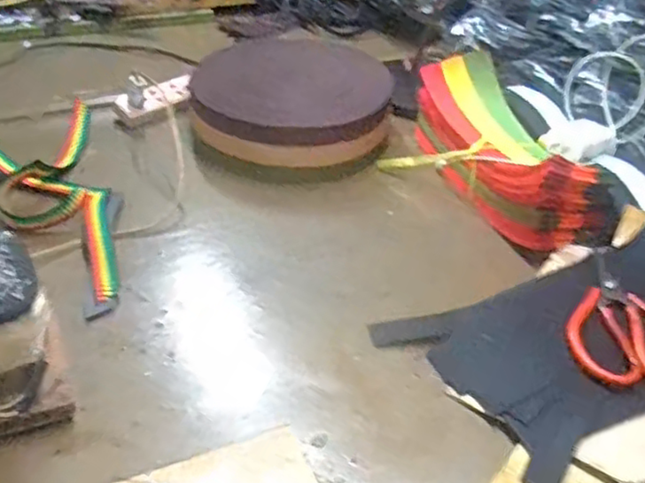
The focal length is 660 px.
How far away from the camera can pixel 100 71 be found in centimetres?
107.9

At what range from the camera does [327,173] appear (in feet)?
2.707

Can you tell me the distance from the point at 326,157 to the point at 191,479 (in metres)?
0.436

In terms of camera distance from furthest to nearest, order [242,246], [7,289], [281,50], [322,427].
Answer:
[281,50] → [242,246] → [322,427] → [7,289]

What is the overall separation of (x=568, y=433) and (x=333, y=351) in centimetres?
19.9

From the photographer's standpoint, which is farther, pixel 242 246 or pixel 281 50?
pixel 281 50

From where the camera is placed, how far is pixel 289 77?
2.987ft

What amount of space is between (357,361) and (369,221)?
0.676 feet

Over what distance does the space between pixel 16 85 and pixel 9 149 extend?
0.227 m

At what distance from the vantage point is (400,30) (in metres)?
1.184

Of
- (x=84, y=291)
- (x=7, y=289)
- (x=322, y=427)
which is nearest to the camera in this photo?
(x=7, y=289)

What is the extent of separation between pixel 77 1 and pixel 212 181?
541mm

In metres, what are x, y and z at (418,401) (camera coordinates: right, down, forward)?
(0.079, 0.133, 0.551)

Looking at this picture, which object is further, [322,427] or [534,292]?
[534,292]

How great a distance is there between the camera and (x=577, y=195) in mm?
653

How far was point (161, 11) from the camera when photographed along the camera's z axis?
1.117 m

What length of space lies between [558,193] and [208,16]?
73.6 cm

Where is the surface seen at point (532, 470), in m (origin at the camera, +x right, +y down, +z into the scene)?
(0.155, 0.169, 0.496)

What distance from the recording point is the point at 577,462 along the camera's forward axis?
493 millimetres

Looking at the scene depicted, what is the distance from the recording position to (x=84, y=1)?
1.103m

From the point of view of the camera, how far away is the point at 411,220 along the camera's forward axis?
0.741 meters

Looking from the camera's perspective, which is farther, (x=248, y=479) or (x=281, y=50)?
(x=281, y=50)

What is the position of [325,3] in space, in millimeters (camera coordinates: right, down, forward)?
(5, -420, 1165)
